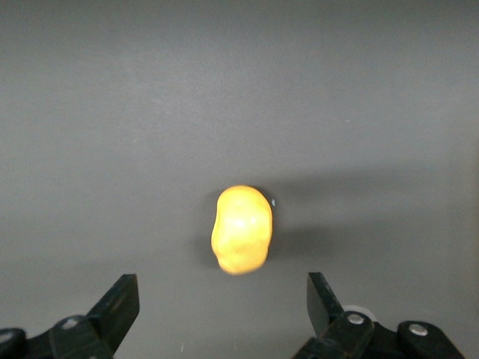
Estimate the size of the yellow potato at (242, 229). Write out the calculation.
True span ≈ 9.1 cm
Opposite edges: (235, 274), (250, 187)
Apparent span = √((250 − 235)² + (274 − 187)²) = 88 px
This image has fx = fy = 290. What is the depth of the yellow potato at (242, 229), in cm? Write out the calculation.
Depth = focal length × true span ÷ apparent span = 290 × 9.1 ÷ 88 = 30.0 cm
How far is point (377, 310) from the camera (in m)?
0.354
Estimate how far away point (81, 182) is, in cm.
33.3
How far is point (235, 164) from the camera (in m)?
0.329
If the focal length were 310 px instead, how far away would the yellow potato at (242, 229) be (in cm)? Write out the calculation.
Depth = focal length × true span ÷ apparent span = 310 × 9.1 ÷ 88 = 32.1 cm
